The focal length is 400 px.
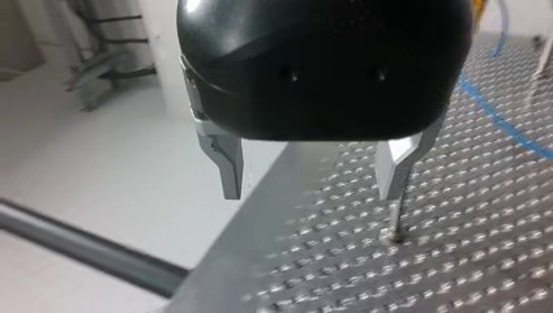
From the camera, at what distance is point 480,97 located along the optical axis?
1.623 feet

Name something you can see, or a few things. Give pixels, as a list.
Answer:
- cable (501, 120)

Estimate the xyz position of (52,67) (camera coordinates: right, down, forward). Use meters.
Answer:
(-1.345, -0.600, 2.346)

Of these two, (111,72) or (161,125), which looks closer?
(161,125)

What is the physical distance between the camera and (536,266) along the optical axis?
29.3 cm

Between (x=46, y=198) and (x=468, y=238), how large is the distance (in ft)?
4.967

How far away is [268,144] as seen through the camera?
5.306 feet

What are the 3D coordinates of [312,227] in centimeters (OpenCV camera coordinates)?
(2.6, 4.9, 33.3)

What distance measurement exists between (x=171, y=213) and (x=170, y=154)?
342mm

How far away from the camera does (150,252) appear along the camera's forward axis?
1.228 metres

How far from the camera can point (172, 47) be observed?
5.209ft

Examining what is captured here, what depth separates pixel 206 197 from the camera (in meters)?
1.402

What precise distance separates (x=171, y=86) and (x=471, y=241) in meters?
1.601

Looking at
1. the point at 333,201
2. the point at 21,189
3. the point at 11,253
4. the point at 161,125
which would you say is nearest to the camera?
the point at 333,201

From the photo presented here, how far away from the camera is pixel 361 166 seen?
15.56 inches

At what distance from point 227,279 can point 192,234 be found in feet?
3.339

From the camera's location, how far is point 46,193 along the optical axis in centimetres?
147.0

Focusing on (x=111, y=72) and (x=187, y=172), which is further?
(x=111, y=72)
